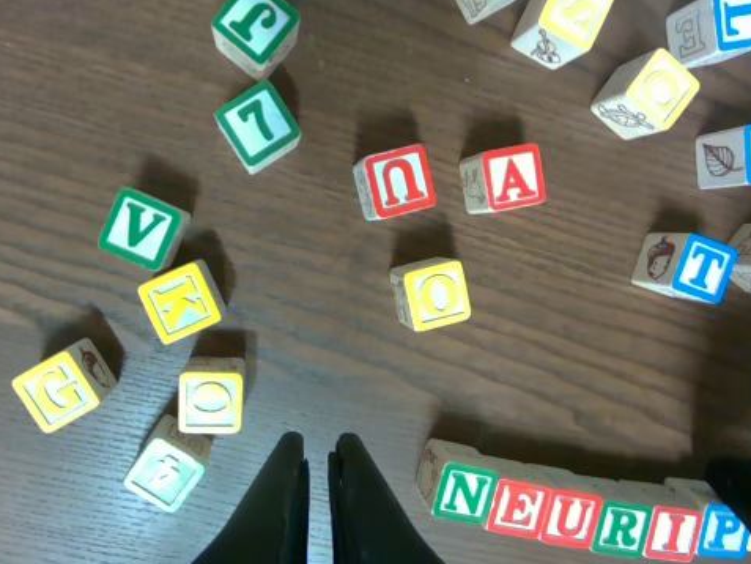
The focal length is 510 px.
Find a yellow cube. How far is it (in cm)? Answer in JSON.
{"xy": [180, 296], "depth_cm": 23.6}
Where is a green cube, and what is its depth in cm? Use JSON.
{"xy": [145, 226], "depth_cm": 23.2}
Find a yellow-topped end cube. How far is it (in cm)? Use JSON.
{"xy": [429, 281], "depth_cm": 24.7}
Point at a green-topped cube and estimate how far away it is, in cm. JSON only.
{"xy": [257, 21], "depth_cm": 22.9}
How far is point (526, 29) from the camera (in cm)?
25.5
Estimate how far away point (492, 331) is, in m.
0.285
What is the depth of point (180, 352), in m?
0.269
